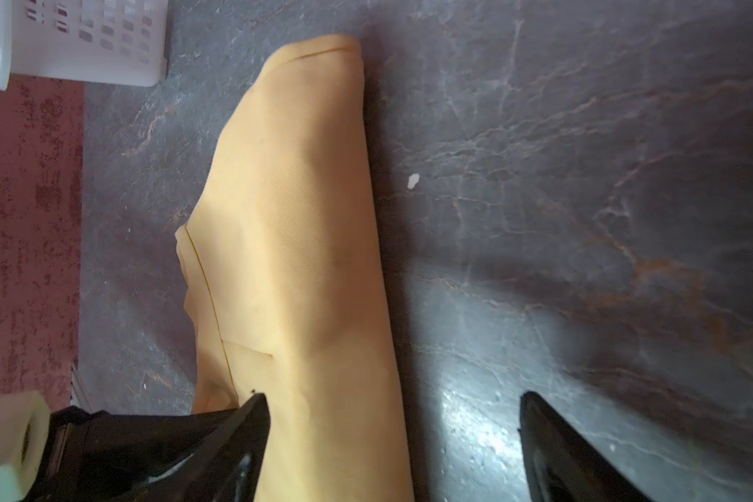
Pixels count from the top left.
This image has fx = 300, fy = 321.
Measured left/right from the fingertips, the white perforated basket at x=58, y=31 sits 10.0in left.
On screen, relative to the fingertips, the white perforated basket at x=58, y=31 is higher.
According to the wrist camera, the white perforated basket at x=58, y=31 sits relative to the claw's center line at 4.8in up.
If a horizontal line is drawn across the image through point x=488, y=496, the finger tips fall above it.
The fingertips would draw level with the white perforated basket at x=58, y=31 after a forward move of 8.0in.
